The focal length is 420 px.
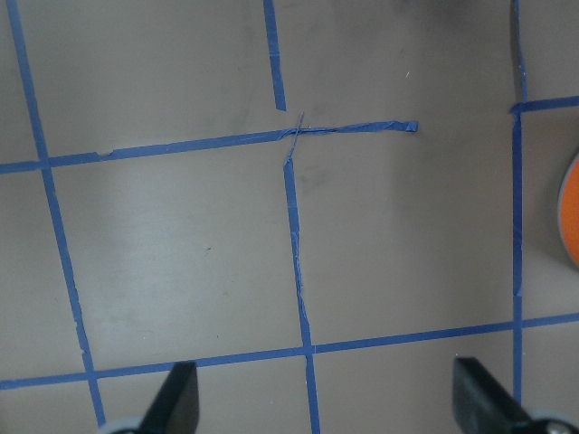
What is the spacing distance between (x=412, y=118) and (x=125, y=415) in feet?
1.510

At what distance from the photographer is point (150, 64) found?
0.410 meters

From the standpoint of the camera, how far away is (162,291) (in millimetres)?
457

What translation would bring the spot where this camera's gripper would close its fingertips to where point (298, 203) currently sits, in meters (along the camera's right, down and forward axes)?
(-0.003, -0.073, 0.281)

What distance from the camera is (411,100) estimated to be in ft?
1.391

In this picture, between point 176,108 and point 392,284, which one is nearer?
point 176,108

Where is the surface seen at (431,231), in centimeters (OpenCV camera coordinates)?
(15.2, 1.3, 45.2)

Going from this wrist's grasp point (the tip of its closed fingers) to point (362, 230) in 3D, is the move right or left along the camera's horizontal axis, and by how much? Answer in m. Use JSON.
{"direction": "right", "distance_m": 0.064}

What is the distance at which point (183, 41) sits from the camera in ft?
1.334

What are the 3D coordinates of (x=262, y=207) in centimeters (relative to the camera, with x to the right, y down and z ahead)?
(-2.9, -1.2, 44.1)

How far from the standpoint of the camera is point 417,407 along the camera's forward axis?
494mm

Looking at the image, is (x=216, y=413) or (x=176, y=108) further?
(x=216, y=413)

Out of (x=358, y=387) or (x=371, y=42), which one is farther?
(x=358, y=387)

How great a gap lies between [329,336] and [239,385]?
119mm

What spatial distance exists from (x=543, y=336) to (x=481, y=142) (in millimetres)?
238

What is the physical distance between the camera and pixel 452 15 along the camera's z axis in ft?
1.342

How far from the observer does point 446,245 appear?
1.493 ft

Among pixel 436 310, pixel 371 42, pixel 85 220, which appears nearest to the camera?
pixel 371 42

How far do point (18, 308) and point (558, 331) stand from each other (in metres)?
0.605

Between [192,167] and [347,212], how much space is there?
0.552 feet

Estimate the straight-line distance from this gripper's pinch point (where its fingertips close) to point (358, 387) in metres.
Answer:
0.361

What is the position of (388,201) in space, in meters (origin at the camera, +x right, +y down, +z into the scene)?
(0.103, -0.018, 0.444)

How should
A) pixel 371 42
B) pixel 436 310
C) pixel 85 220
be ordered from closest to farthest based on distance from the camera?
pixel 371 42, pixel 85 220, pixel 436 310

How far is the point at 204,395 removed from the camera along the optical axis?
19.04 inches

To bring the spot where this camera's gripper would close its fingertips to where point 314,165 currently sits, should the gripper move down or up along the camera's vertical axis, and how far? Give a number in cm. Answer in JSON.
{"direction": "up", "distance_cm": 11.2}

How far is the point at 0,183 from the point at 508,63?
0.530 metres

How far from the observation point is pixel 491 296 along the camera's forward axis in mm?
468
